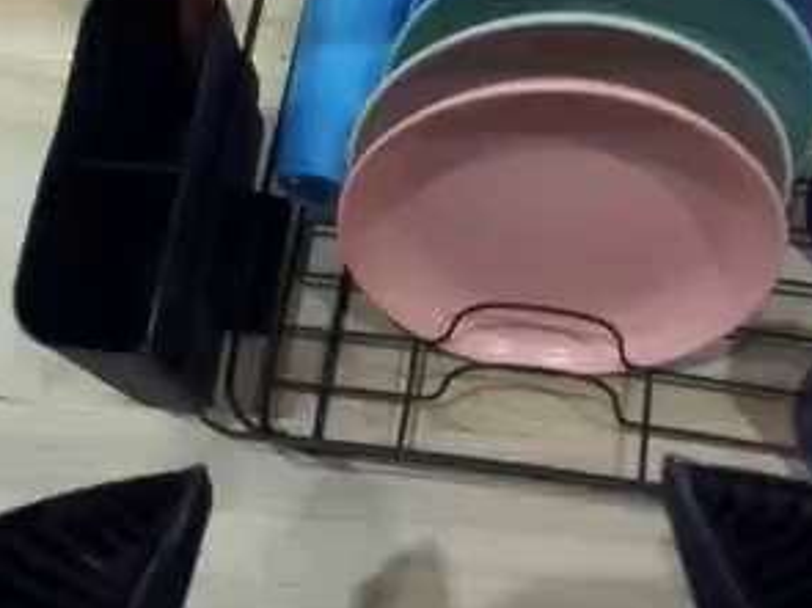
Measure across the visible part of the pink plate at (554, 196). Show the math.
True size ~ 17.0 cm
Opposite edges: (343, 199), (783, 249)
Size in the image = sqrt((783 - 343)**2 + (249 - 199)**2) = 443 px
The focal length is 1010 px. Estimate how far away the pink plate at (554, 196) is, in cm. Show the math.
Depth = focal length * true size / size in the image = 1010 * 17.0 / 443 = 38.8 cm
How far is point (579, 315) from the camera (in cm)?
44.3
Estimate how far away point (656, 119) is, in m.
0.355
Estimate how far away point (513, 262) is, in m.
0.431
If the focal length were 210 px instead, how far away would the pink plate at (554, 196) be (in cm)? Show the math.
Depth = focal length * true size / size in the image = 210 * 17.0 / 443 = 8.1 cm
